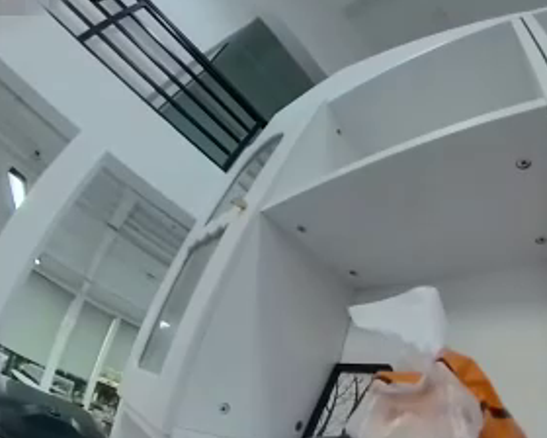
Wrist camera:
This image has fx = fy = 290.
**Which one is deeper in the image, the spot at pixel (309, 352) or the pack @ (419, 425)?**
The spot at pixel (309, 352)

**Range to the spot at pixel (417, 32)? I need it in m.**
Roughly 2.417 metres

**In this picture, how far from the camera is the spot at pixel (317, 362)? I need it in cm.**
Roughly 42.3 centimetres

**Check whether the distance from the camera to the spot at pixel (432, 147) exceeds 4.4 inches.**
Yep

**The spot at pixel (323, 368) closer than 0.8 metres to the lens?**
Yep

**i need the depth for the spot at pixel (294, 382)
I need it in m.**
Roughly 0.390 metres

